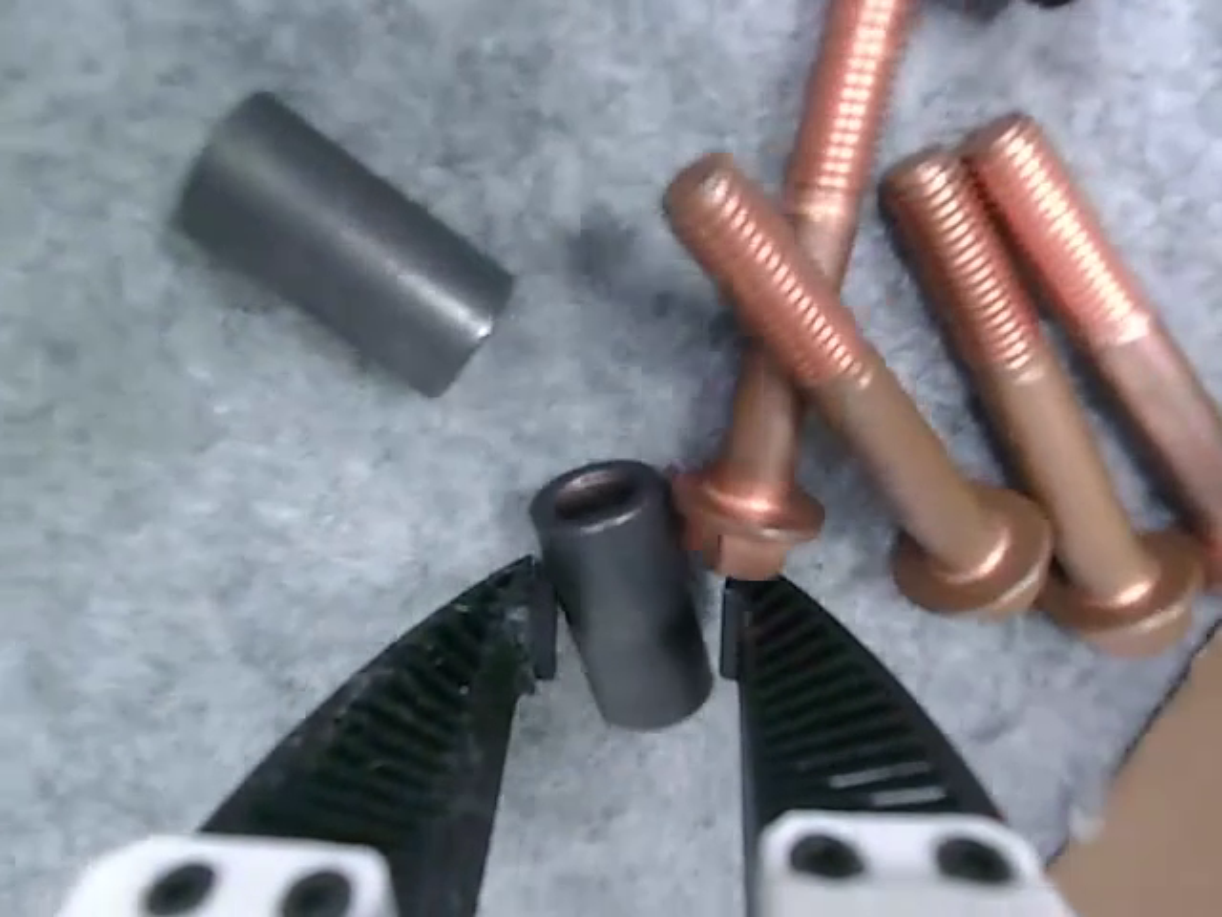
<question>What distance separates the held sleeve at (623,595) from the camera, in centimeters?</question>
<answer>Around 12.3 centimeters</answer>
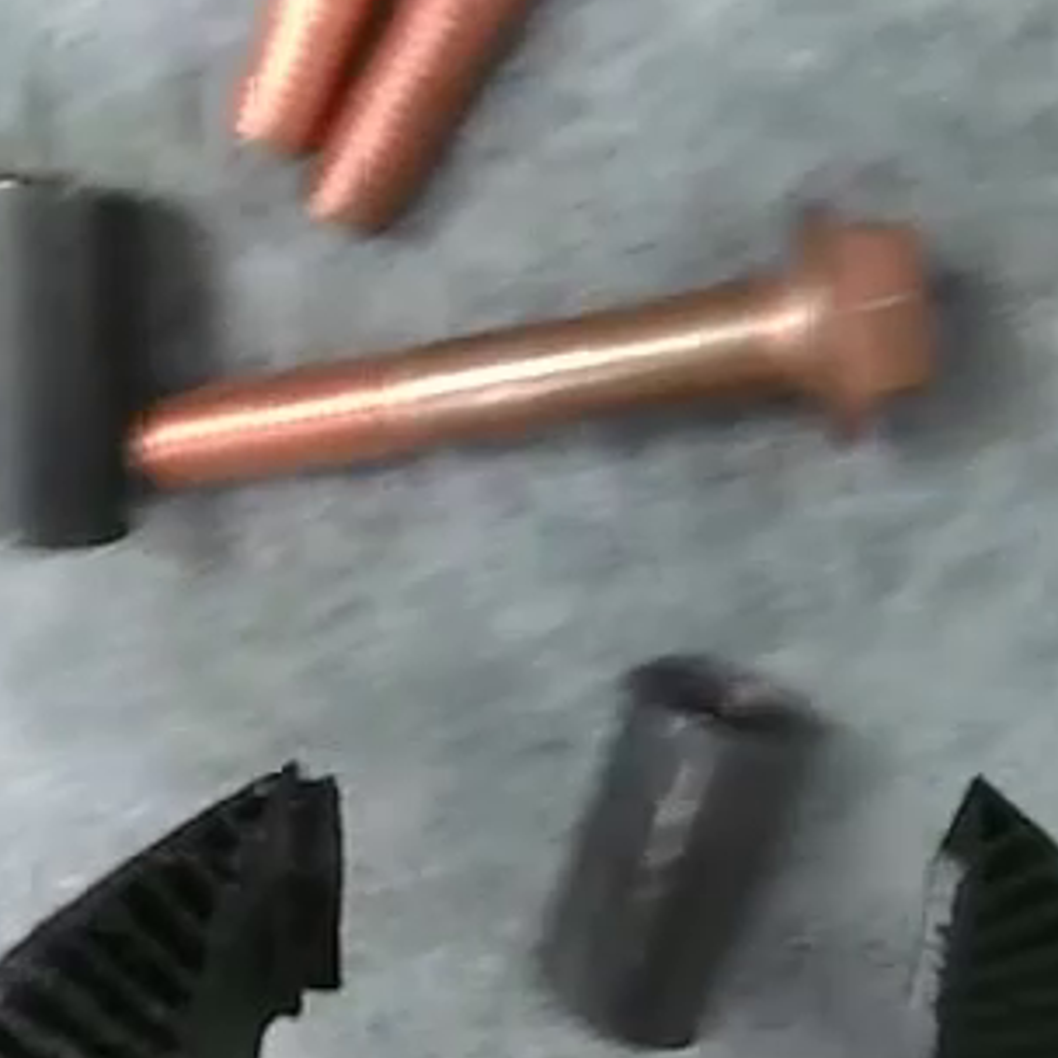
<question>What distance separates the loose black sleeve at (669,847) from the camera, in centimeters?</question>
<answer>Around 14.1 centimeters</answer>
